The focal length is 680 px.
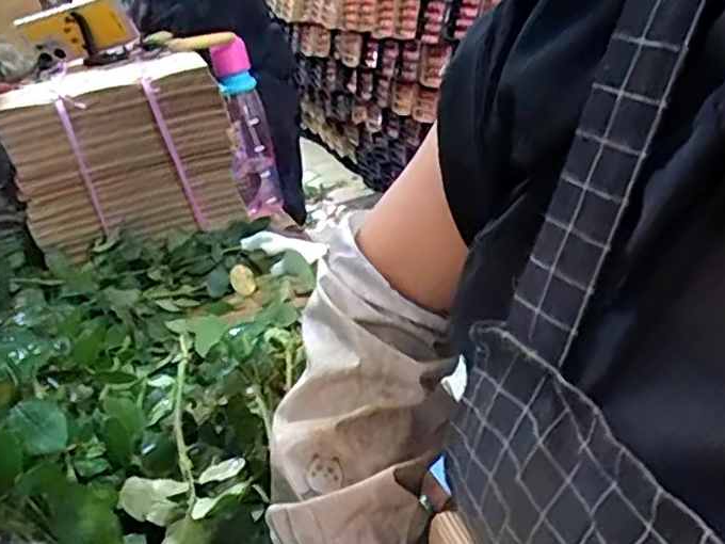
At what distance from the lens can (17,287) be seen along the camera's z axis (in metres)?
0.836

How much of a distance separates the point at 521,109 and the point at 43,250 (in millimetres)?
811

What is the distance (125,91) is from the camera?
0.827 metres

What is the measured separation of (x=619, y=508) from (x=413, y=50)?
232.4 cm

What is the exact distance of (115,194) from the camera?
887mm

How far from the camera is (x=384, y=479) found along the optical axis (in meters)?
0.339

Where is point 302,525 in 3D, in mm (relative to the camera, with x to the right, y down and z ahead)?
(-31, 128, 339)

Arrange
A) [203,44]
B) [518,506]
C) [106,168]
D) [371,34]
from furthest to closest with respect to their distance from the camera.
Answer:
1. [371,34]
2. [203,44]
3. [106,168]
4. [518,506]

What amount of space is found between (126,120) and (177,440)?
1.638 feet

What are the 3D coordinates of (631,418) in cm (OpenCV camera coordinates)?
(8.0, 4.4, 20.7)

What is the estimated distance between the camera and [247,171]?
3.770ft

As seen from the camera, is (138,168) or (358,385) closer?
(358,385)

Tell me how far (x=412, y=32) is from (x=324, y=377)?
2.177m

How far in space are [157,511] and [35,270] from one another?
57.4 cm

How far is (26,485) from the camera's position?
390mm

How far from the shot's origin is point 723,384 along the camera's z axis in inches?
7.52

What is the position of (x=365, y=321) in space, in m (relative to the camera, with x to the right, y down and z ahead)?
(0.001, 0.029, 0.392)

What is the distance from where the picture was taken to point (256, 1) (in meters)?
1.487

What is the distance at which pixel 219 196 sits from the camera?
956 mm

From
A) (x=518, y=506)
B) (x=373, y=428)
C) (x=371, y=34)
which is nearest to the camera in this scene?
(x=518, y=506)

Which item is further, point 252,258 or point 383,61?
point 383,61

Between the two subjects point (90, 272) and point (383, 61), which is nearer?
point (90, 272)

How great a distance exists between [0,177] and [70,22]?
0.806 ft
